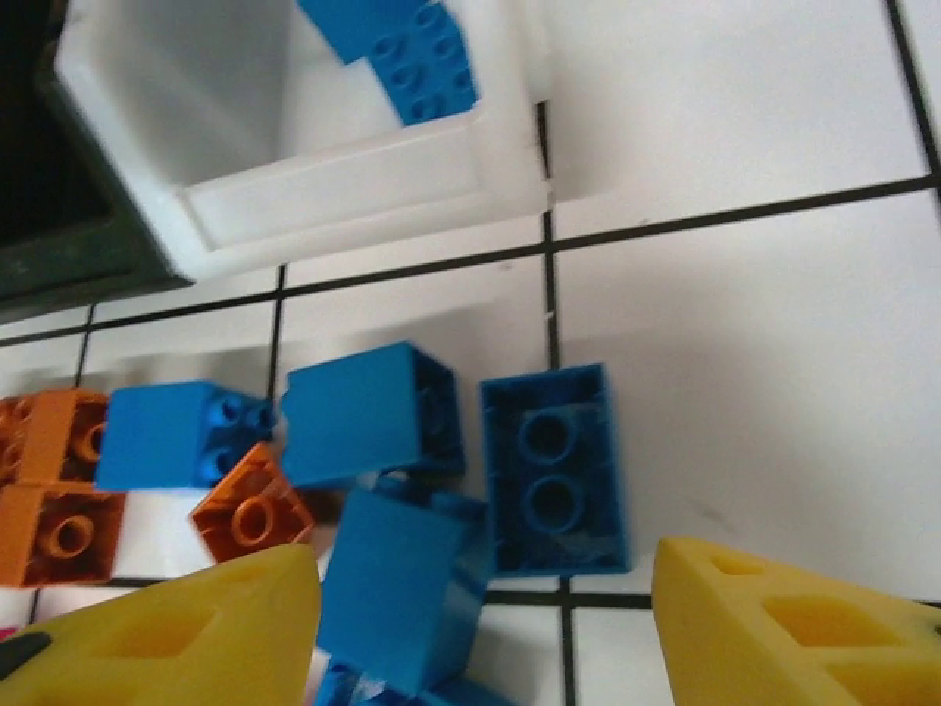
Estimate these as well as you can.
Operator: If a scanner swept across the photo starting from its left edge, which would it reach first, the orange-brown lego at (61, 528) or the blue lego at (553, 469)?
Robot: The orange-brown lego.
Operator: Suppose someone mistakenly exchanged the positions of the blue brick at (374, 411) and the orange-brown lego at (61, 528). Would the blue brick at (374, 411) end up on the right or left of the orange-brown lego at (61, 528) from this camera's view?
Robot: Left.
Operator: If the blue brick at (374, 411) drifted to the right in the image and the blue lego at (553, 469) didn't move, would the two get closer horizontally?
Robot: Yes.
